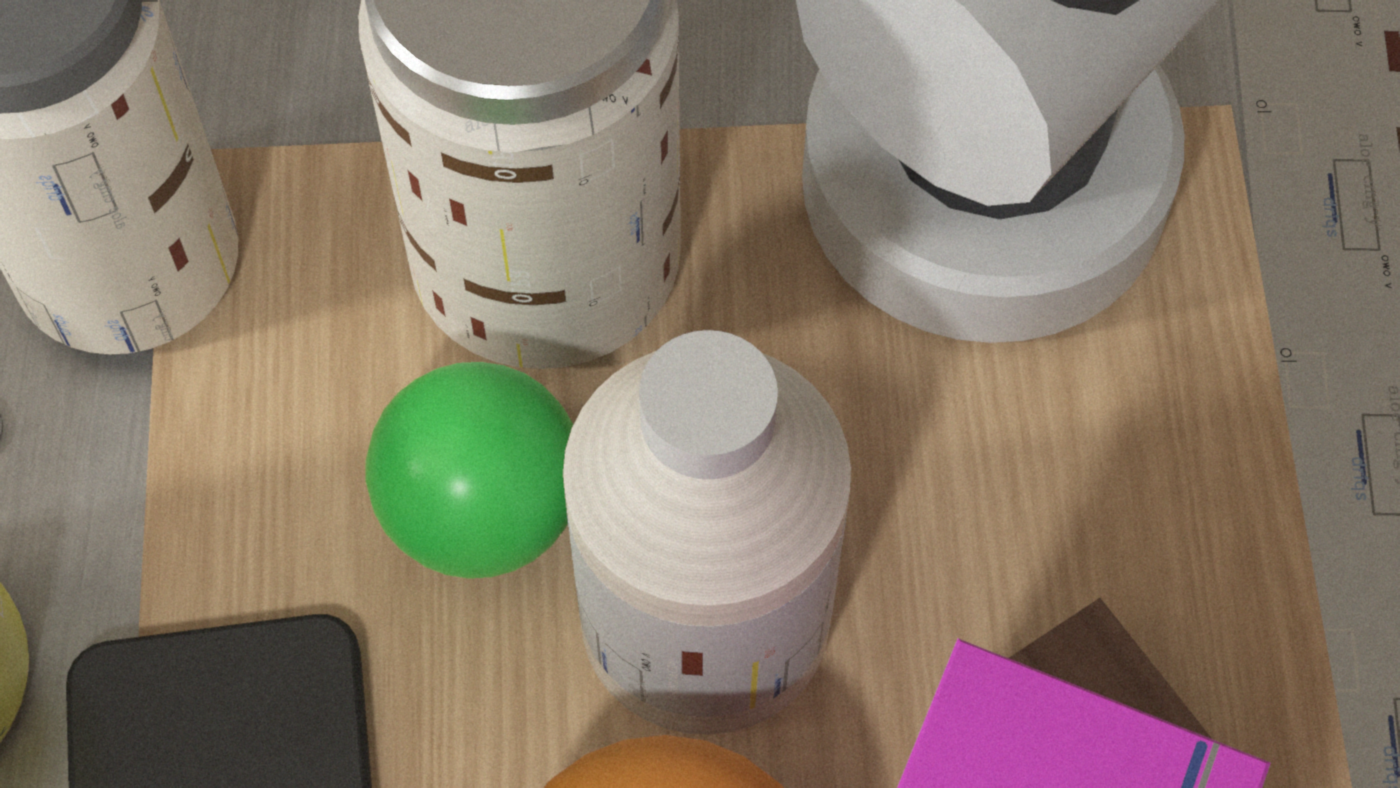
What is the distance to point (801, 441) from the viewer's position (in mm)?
540

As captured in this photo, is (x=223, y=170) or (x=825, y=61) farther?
(x=223, y=170)

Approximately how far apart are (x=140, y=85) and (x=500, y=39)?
0.303 feet

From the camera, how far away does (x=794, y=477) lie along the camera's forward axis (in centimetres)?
53.6

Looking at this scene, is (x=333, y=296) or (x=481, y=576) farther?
(x=333, y=296)

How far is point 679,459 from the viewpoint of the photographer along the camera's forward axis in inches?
20.30

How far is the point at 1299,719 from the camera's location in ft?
2.057

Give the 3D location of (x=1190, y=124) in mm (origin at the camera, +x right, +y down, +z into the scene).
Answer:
(145, -80, 707)

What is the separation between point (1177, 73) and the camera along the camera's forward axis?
0.718m

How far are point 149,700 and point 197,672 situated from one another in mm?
14

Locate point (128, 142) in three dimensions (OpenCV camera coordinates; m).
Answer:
(-0.140, -0.062, 0.586)

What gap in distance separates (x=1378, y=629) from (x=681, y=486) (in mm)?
1181

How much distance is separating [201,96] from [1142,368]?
0.288 m

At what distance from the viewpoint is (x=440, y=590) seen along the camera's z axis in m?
0.642

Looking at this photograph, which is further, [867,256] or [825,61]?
[867,256]

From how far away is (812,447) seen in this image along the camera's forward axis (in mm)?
543

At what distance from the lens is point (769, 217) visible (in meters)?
0.693

